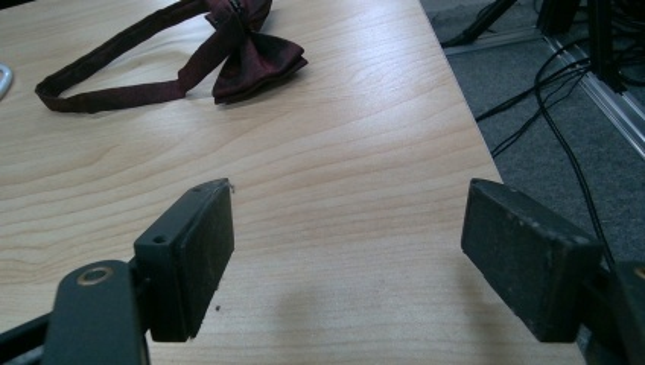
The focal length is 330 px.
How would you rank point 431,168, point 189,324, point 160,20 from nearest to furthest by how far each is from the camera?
point 189,324, point 431,168, point 160,20

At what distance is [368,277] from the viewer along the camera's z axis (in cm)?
11.9

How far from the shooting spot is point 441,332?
0.10 metres

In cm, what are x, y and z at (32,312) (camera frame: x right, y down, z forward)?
(-12.4, 5.6, 14.1)

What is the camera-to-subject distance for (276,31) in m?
0.24

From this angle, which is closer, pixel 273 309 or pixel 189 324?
pixel 189 324

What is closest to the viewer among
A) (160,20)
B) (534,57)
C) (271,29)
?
(271,29)

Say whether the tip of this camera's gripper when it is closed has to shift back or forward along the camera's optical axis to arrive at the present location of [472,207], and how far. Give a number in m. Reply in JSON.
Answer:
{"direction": "back", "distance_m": 0.021}

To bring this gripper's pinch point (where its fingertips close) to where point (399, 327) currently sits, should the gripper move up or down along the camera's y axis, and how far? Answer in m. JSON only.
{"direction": "down", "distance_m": 0.041}

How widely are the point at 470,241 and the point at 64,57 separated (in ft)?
1.22

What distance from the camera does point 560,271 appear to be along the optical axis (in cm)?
6.4

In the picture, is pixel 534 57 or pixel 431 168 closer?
pixel 431 168

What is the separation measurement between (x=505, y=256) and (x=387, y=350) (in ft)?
0.16

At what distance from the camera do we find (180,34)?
277 millimetres

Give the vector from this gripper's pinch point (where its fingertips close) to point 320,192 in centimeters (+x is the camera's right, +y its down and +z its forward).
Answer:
(-1.0, -0.2, 3.4)

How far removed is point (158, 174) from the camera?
0.17m

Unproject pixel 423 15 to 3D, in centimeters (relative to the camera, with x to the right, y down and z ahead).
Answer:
(6.5, -10.7, 21.2)

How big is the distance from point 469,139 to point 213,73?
16.6cm

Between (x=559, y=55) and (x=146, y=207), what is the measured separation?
138.9cm

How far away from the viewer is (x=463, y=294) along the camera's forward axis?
0.359 feet

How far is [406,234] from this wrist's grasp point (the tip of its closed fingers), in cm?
3.0

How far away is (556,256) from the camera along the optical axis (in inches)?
2.55

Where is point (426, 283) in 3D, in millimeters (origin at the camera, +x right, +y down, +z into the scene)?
(36, 35, 114)

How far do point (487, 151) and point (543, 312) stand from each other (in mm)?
86

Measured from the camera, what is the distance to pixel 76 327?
0.05m

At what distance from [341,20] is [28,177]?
22.4 centimetres

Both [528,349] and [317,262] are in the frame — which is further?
[317,262]
